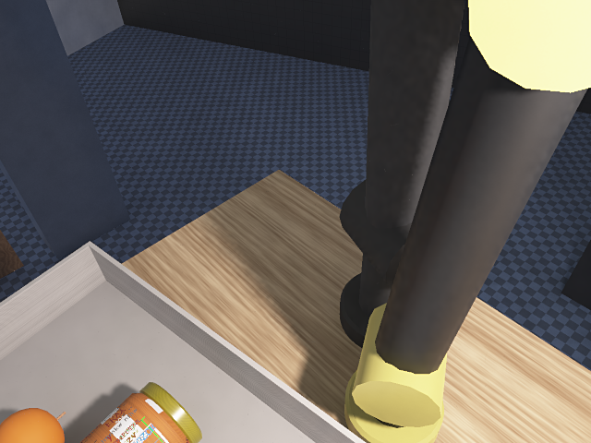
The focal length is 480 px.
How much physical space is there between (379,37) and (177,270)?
46.2 centimetres

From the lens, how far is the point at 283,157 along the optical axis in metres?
2.037

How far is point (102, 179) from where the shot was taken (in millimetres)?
1624

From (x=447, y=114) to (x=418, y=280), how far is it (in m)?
0.119

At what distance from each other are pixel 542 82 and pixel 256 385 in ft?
1.396

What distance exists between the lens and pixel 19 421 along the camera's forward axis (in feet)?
1.501

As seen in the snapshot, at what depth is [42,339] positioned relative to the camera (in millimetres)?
615

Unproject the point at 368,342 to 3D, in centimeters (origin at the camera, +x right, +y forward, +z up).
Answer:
(6.9, 45.0, -11.3)

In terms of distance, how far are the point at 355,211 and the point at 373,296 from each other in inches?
4.34

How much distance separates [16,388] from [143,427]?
0.228 m

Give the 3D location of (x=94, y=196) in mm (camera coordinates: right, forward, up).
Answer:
(-680, 1636, 86)

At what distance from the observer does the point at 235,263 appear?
0.698 m

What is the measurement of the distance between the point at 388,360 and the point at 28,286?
441 millimetres

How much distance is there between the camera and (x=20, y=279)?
5.284ft

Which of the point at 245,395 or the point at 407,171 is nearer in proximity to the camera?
the point at 407,171

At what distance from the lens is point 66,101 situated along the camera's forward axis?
1412 millimetres

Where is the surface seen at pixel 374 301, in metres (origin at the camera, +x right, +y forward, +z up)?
(0.091, 0.552, -0.092)

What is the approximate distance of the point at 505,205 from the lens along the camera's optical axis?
0.877 ft

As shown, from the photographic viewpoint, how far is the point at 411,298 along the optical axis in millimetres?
347
